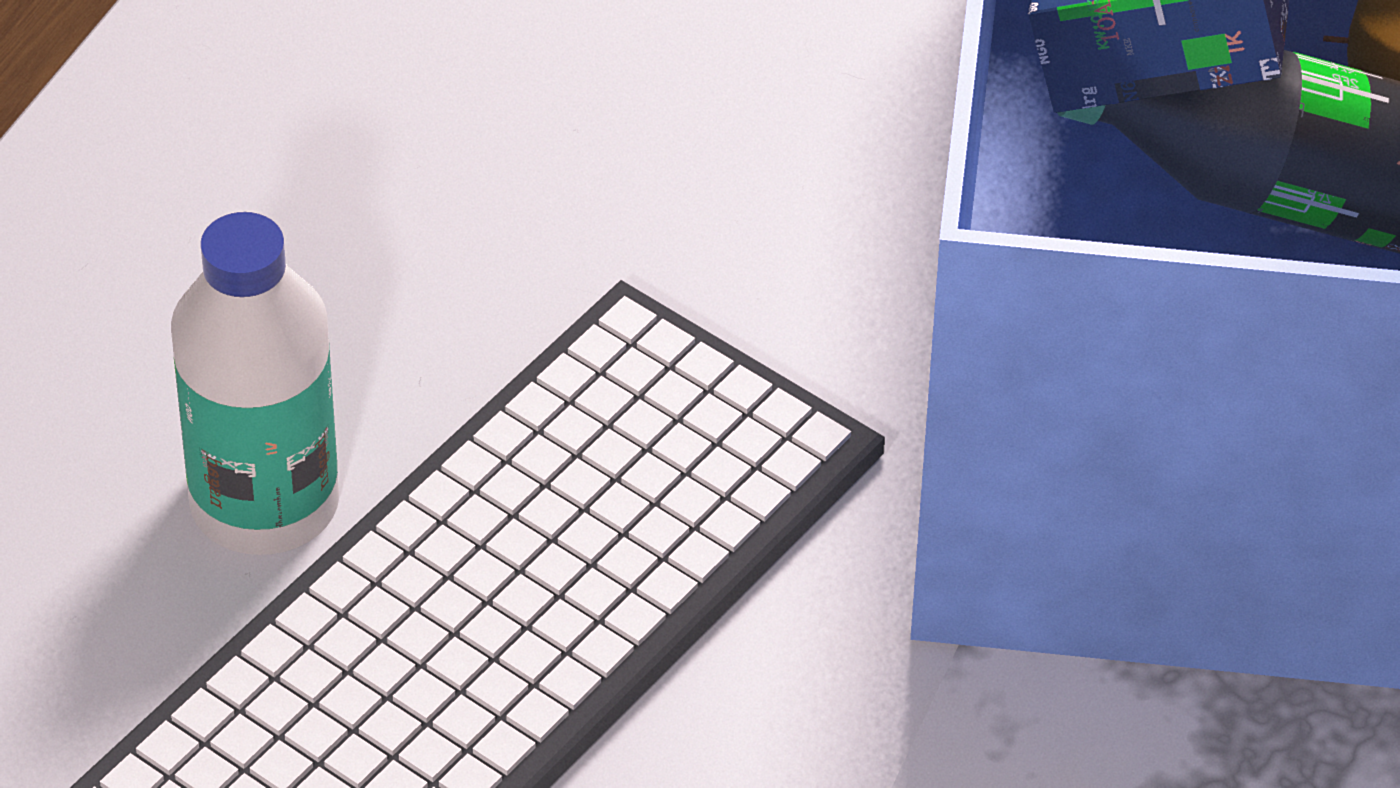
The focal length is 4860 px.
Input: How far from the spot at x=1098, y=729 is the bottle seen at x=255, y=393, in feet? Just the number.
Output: 1.1
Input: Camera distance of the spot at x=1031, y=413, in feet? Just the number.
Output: 5.6
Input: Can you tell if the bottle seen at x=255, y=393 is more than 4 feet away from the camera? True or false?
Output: true
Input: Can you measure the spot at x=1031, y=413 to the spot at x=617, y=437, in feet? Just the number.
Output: 0.7
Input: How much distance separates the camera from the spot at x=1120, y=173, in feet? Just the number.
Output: 6.5
